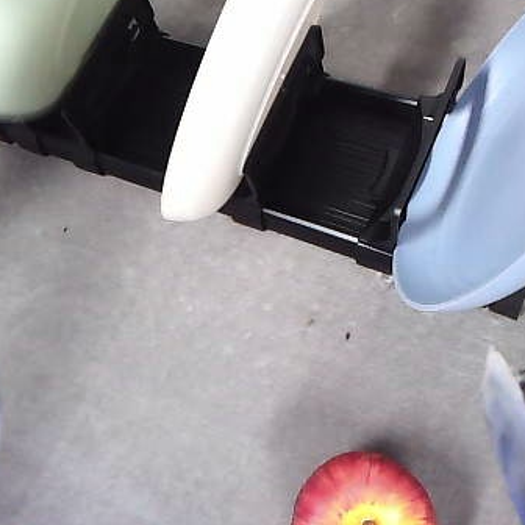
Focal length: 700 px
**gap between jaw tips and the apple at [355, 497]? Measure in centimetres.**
5.1 centimetres

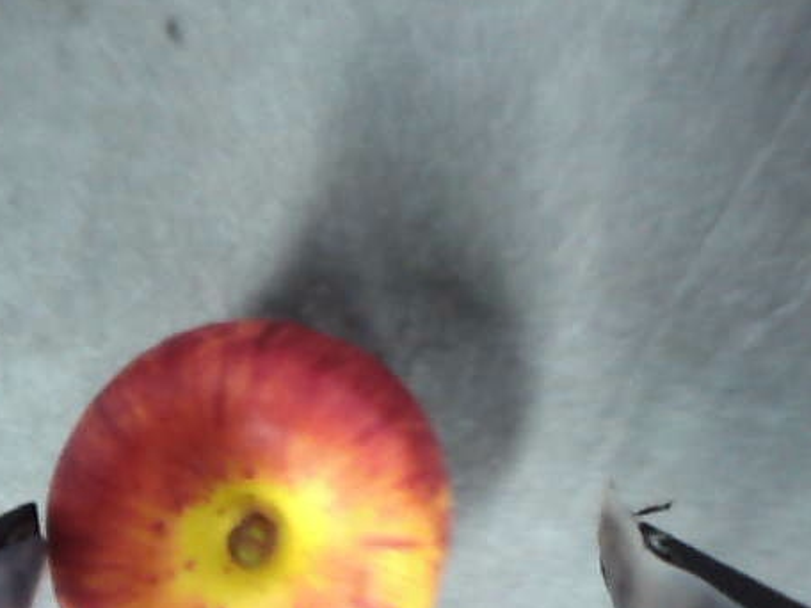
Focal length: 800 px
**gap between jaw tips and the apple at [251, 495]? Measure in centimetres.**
1.6 centimetres

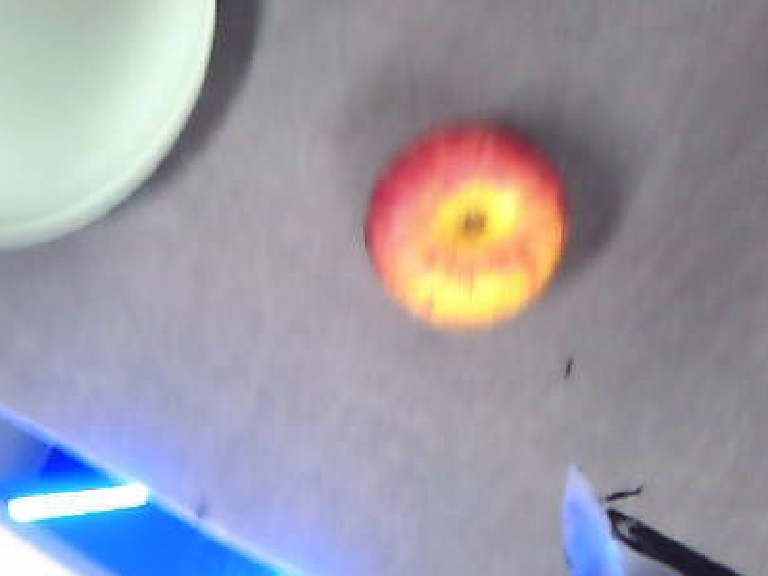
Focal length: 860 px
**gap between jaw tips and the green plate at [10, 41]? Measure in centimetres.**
33.8 centimetres

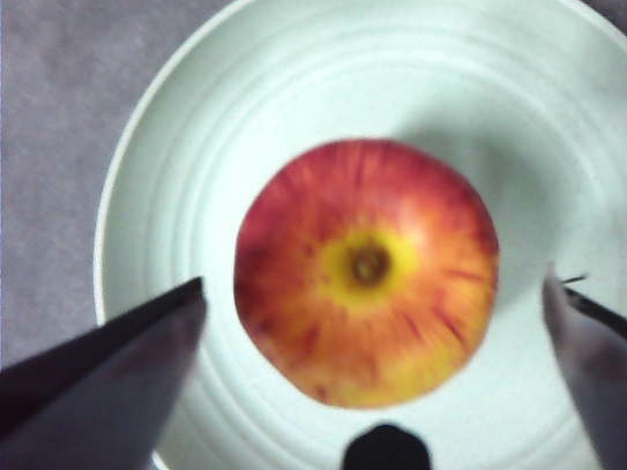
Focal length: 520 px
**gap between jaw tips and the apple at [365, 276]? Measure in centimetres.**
1.4 centimetres

